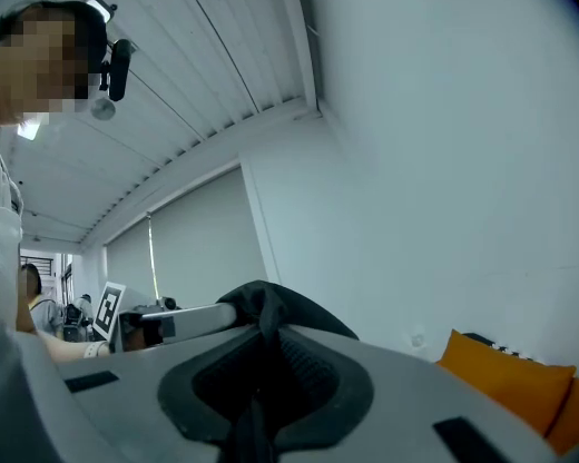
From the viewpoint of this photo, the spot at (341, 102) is 119 cm away.
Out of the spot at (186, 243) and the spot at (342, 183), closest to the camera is the spot at (342, 183).
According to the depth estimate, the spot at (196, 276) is 168 cm from the camera.
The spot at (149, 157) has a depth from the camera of 154 cm.
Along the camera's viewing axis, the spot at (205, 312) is 15 cm out.
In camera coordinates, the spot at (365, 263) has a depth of 126 cm.
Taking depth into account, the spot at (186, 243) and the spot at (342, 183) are 181 cm apart.
